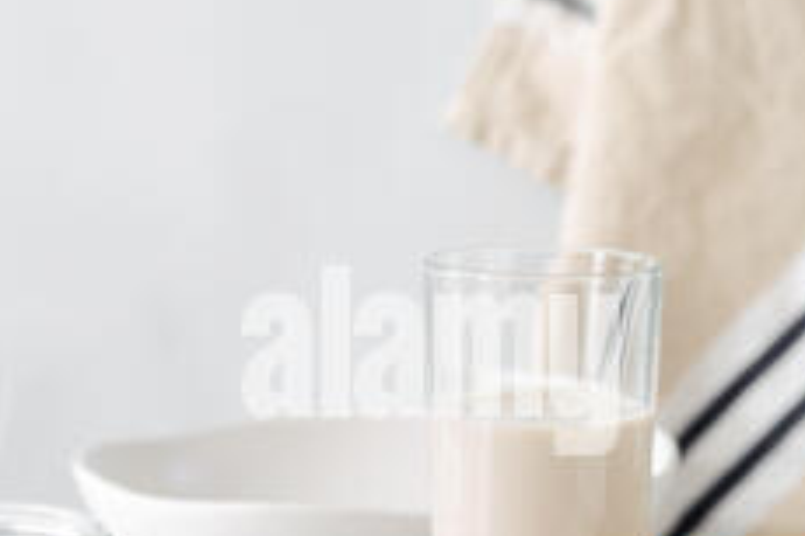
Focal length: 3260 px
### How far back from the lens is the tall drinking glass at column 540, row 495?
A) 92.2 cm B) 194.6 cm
A) 92.2 cm

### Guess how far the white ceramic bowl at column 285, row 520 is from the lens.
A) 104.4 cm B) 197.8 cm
A) 104.4 cm

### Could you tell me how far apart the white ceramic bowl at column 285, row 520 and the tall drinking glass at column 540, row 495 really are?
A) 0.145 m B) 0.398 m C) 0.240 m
A) 0.145 m

